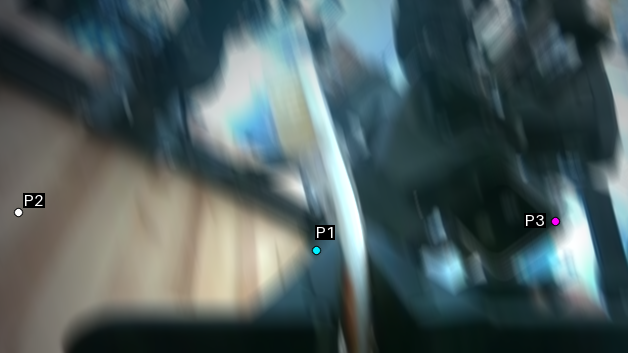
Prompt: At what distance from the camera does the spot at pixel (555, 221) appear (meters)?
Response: 0.168

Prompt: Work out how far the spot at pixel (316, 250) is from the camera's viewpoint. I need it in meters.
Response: 0.086

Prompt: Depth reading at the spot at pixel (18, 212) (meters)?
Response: 0.301

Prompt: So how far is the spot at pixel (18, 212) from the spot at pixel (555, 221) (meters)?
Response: 0.414

